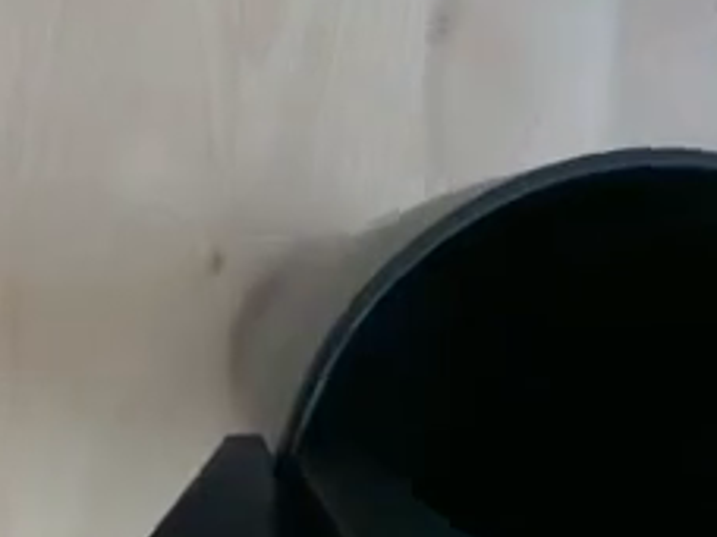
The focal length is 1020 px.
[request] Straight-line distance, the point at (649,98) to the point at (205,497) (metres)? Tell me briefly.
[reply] Roughly 0.227 metres.
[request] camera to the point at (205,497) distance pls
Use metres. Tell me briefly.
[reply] Somewhere near 0.084 metres.
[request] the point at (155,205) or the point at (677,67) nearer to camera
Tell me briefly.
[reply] Closer: the point at (155,205)
